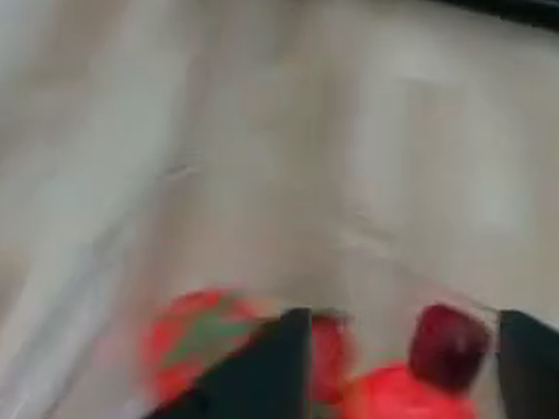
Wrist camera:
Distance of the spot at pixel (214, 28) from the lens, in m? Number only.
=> 0.413
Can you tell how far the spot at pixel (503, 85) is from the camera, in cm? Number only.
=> 42.4
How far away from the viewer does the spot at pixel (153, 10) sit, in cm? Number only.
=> 41.4
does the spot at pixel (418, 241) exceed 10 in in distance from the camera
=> yep
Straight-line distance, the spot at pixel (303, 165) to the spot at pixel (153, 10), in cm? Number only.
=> 14.4
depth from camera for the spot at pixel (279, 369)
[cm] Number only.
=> 8.0
